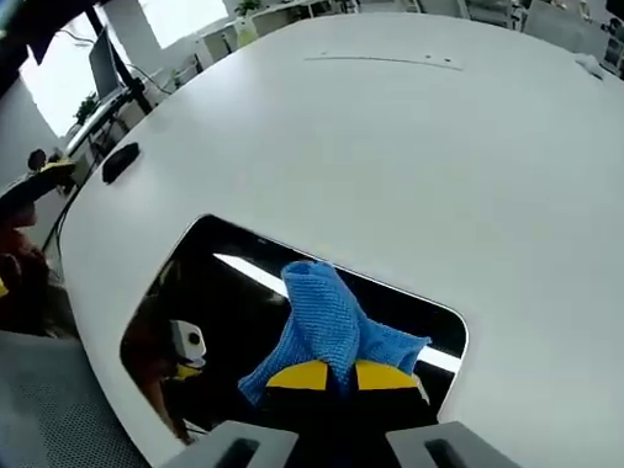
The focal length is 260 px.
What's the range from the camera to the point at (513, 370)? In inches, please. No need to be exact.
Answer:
About 4 in from the camera.
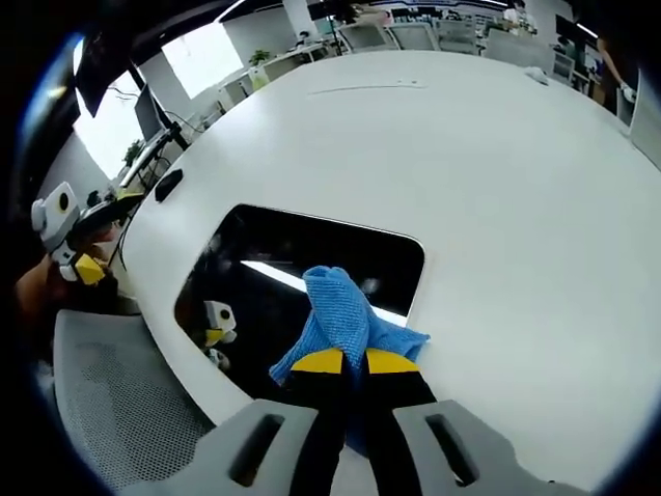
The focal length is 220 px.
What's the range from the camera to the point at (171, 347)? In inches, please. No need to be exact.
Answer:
About 7 in from the camera.
